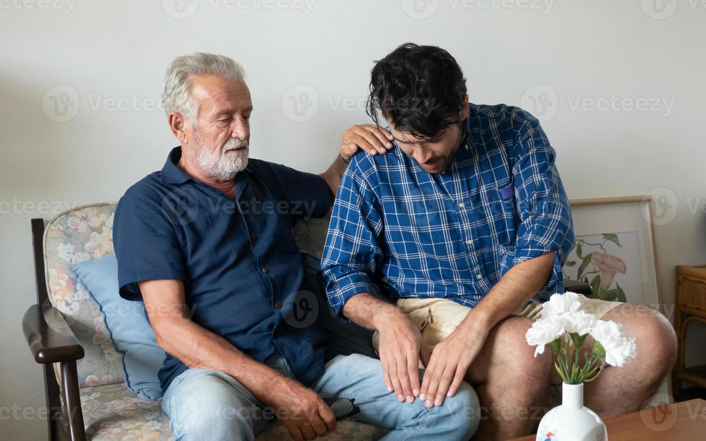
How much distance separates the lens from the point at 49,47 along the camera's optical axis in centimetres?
199

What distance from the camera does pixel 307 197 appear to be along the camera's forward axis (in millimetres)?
2068

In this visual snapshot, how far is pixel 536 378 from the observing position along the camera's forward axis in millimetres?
1495

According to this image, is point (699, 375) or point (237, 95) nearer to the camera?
point (237, 95)

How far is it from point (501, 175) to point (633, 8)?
1577mm

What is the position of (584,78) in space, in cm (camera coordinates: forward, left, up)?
(281, -106, 65)

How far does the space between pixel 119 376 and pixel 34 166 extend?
2.43 ft

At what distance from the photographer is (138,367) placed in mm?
1772

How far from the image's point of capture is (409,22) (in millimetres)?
2457

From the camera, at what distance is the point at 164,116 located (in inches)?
84.5

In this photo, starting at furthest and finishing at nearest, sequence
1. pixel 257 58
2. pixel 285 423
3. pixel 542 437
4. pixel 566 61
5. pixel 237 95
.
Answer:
pixel 566 61, pixel 257 58, pixel 237 95, pixel 285 423, pixel 542 437

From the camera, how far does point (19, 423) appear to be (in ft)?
6.74

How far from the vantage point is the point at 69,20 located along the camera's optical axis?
200 centimetres

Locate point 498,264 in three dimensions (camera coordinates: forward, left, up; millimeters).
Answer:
(1856, -439, -134)

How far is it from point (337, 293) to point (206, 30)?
42.2 inches

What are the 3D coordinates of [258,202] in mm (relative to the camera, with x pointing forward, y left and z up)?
(1907, 293, 57)

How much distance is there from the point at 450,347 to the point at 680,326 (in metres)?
1.95

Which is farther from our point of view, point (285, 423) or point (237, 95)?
point (237, 95)

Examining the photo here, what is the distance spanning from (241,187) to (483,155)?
742mm

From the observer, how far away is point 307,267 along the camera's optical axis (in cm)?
201

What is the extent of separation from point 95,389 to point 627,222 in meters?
2.33

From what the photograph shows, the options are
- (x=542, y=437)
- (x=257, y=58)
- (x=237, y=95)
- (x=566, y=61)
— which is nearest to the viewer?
(x=542, y=437)
